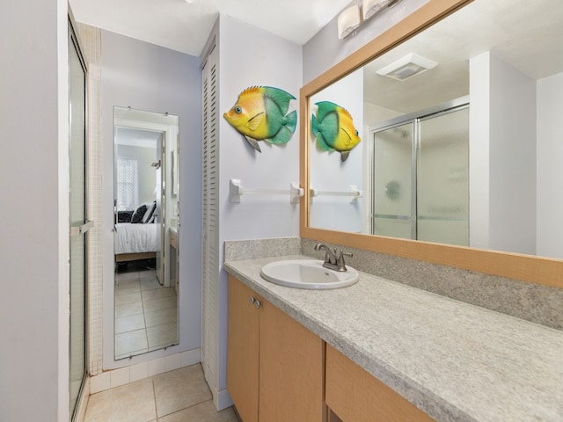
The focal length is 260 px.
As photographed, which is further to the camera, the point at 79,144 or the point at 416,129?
the point at 79,144

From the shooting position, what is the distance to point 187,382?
1.72 m

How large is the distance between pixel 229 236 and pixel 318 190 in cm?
65

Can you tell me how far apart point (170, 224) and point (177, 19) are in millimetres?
1278

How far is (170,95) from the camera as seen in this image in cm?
183

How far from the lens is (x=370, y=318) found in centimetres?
76

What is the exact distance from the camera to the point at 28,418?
0.74 meters

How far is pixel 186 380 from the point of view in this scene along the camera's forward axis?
1747 millimetres

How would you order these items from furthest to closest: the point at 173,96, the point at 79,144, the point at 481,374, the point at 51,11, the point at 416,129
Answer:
the point at 173,96 > the point at 79,144 > the point at 416,129 > the point at 51,11 > the point at 481,374

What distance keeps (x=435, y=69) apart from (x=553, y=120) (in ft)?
1.52

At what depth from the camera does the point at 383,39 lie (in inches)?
47.3

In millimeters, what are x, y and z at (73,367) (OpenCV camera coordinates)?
(-1005, 758, 1261)

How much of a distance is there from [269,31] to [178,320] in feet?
6.69

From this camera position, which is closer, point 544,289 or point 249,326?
point 544,289

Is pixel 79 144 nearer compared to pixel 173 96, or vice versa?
pixel 79 144

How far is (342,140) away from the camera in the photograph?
5.24ft

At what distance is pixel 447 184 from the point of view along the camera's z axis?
1016 millimetres

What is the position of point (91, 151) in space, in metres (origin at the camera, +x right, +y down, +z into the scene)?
(-1.18, -0.37, 1.62)

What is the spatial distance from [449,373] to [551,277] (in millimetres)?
484

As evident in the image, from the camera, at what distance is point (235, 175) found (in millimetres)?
1536

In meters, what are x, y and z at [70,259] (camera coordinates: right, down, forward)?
(-0.97, 0.22, 1.20)

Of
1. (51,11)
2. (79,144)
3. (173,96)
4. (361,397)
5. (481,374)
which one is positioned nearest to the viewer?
(481,374)

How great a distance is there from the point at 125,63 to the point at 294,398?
208 cm
